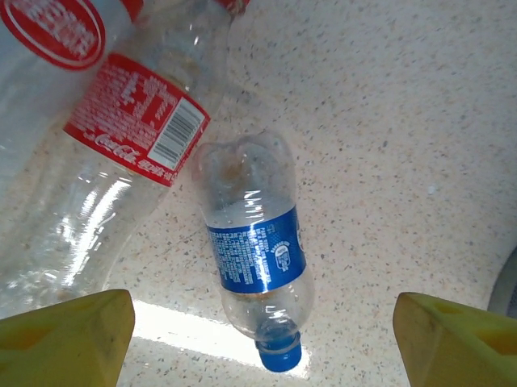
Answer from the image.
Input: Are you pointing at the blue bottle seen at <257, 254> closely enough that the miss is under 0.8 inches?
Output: No.
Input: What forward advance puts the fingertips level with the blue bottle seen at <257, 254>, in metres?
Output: Approximately 0.075 metres.
